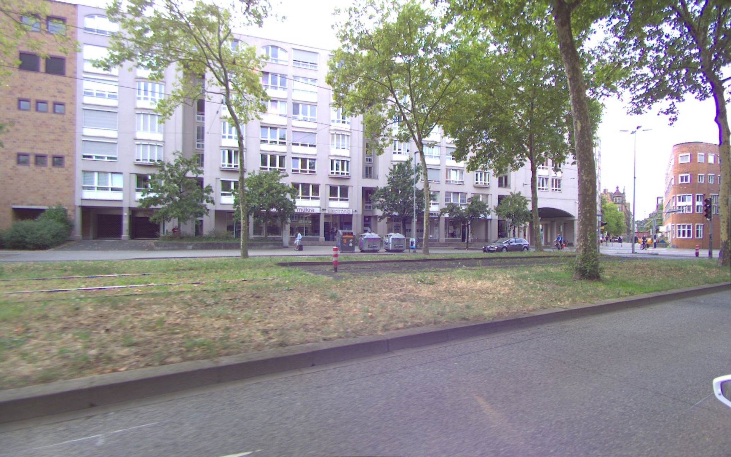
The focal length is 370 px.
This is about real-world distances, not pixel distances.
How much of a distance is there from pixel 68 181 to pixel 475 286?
3751cm

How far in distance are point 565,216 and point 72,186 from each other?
67002 mm

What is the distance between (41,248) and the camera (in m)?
26.8

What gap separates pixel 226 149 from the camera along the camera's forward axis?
37553 millimetres

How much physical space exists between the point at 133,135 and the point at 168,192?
734cm

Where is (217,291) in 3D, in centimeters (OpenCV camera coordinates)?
(-291, 112, 726)

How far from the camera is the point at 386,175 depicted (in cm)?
3787

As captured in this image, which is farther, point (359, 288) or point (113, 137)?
point (113, 137)

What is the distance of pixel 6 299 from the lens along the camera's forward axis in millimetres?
6752

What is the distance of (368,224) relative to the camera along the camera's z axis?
148 ft

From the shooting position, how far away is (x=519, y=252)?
908 inches

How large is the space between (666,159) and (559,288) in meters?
86.1

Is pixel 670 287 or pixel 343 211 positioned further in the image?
pixel 343 211

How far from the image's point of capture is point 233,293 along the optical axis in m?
7.08

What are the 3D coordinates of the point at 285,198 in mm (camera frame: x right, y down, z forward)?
(-7131, -2716, 32346)

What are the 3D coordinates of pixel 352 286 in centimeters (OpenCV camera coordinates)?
(-34, 114, 805)

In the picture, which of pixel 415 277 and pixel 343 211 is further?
pixel 343 211

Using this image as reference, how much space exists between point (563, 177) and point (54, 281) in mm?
56209

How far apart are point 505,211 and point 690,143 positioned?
152 feet

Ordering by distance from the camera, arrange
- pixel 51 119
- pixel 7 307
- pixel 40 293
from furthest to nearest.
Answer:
pixel 51 119
pixel 40 293
pixel 7 307

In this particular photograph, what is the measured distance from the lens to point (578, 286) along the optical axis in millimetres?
8641

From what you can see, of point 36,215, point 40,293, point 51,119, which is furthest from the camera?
point 51,119

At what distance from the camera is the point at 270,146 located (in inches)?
1514
